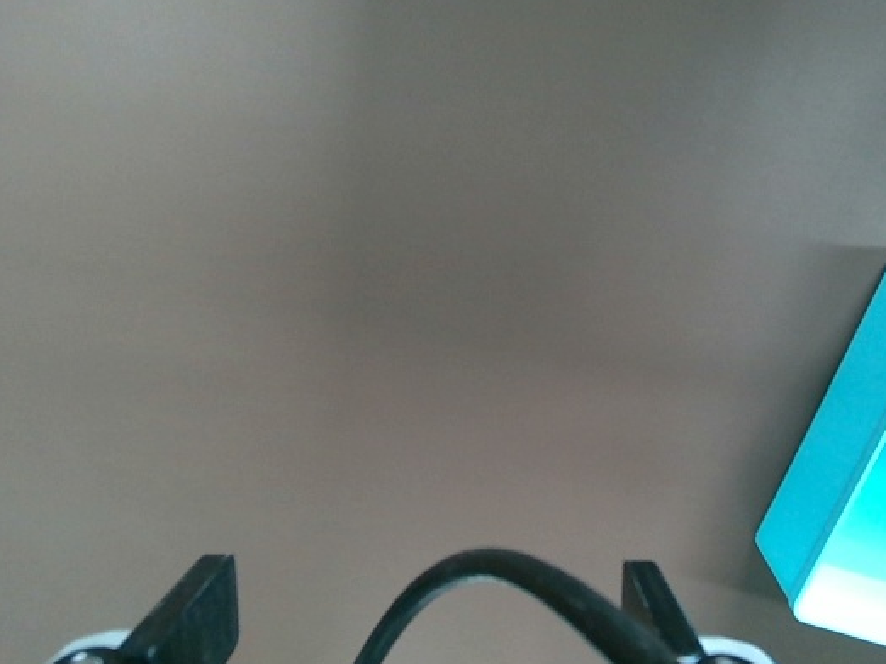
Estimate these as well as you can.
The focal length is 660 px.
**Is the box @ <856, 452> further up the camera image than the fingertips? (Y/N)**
Y

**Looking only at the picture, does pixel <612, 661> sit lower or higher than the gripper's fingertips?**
lower

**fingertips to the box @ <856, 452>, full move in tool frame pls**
0.291 m to the right; 0.064 m down; 0.306 m forward

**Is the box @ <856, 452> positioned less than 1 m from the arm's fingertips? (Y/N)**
Y

